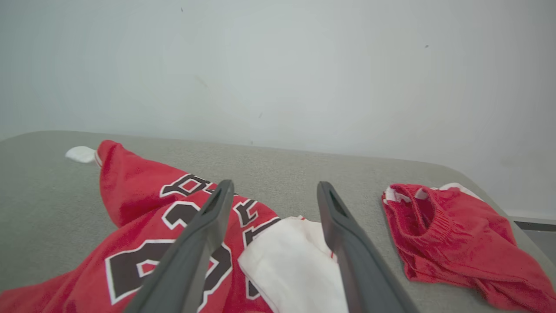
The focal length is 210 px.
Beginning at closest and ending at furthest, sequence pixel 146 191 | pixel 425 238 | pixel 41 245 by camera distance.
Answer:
1. pixel 146 191
2. pixel 425 238
3. pixel 41 245

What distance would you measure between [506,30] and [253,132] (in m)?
0.624

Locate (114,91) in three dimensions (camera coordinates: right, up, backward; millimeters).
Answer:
(-477, 236, -608)

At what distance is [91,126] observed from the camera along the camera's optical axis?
68.5 cm

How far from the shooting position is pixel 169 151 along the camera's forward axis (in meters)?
0.399

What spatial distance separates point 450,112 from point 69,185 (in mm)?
794

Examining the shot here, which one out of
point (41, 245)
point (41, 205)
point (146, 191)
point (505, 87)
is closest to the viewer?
point (146, 191)

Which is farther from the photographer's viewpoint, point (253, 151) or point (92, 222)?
point (253, 151)

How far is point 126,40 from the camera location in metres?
0.527

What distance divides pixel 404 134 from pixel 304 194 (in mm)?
425

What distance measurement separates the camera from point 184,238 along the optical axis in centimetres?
7.4

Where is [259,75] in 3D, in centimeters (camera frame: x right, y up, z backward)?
(-4.6, 24.6, -53.7)

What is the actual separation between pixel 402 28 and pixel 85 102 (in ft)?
2.916

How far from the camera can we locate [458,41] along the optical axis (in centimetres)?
44.2

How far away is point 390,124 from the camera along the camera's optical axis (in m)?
0.562

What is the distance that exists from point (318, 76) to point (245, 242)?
46.4 cm

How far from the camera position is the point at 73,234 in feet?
0.774

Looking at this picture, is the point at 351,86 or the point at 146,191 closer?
the point at 146,191

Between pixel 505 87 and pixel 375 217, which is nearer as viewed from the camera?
pixel 375 217

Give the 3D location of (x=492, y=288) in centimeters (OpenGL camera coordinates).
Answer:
(20.4, -11.0, -18.9)

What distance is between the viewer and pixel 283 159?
1.290 ft

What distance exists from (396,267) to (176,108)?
2.110 ft

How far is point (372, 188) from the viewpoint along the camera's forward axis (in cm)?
33.3
